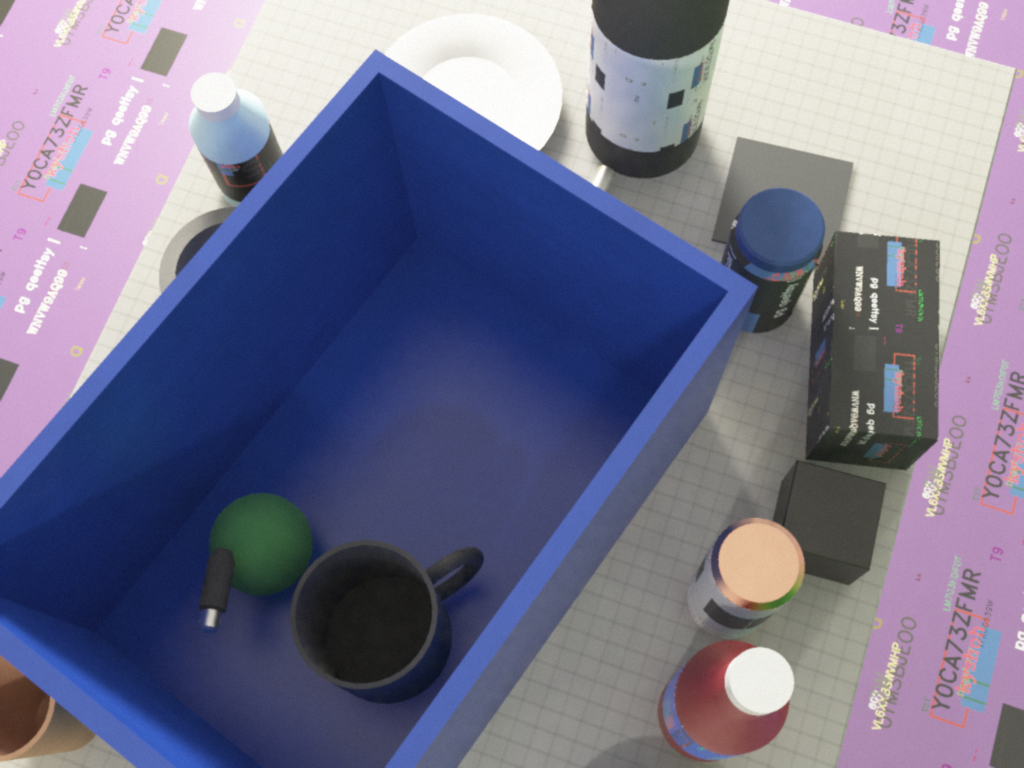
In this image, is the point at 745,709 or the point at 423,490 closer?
the point at 745,709

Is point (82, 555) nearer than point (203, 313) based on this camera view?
No

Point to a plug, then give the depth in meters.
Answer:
(216, 589), 0.745 meters

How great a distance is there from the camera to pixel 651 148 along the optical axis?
0.876 m

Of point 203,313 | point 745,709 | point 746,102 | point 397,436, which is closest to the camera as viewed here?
point 745,709

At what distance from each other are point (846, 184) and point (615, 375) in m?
0.231

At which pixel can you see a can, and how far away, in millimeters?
(745, 578), 685 millimeters

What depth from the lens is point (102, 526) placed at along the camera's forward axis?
2.410ft

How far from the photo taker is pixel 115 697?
25.17 inches

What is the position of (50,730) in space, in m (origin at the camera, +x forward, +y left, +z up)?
(0.705, 0.267, -0.201)

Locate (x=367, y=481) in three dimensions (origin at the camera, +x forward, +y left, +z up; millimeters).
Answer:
(846, 100, -68)

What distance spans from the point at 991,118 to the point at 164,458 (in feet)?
2.145

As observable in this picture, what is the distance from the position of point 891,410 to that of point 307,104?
1.627 feet

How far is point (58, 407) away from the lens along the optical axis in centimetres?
154.5

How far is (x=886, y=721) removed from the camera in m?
1.390

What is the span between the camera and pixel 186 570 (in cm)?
82.9

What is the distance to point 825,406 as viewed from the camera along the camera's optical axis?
0.789 meters

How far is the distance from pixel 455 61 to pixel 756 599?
19.50 inches

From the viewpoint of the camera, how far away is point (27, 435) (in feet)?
5.033
